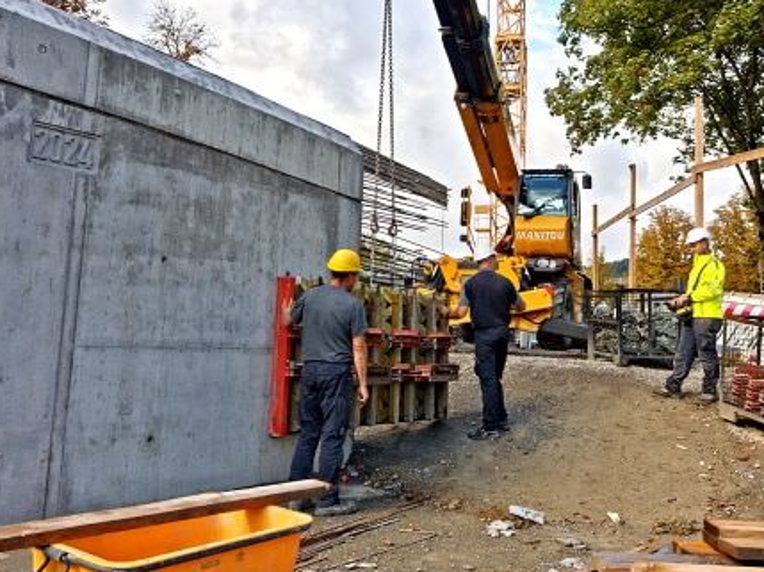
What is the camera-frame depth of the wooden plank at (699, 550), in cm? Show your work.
Edges: (671, 551), (721, 554)
Actual size parallel to the image plane ≈ 22.3 cm
Size in pixels = √((721 − 671)² + (554 − 551)²) = 50 px
Focal length ≈ 850 px
Depth = focal length × actual size / size in pixels = 850 × 22.3 / 50 = 379.1 cm
